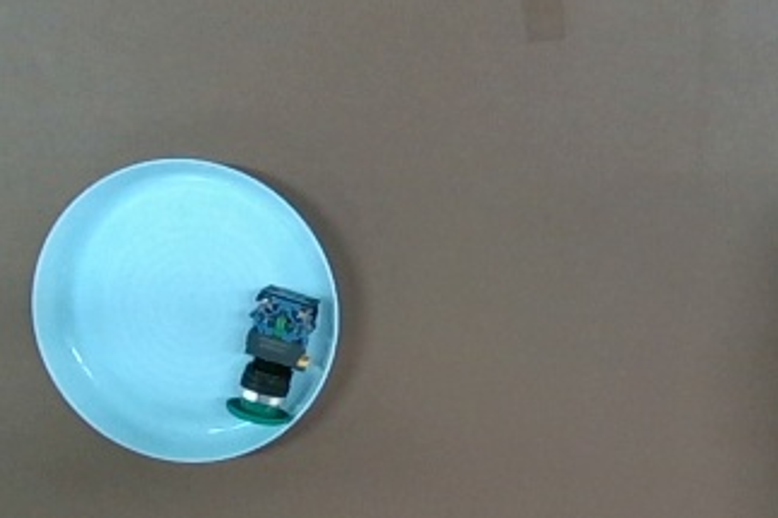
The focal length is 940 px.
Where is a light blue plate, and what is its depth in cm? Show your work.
Location: (157, 259)
Edges: (185, 160), (185, 461)
Apparent size = 461 - 160 = 301 px
Actual size ≈ 18.3 cm
Depth = focal length × actual size / apparent size = 940 × 18.3 / 301 = 57.1 cm
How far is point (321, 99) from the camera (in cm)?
55.1
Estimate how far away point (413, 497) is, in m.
0.59
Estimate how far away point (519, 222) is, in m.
0.56
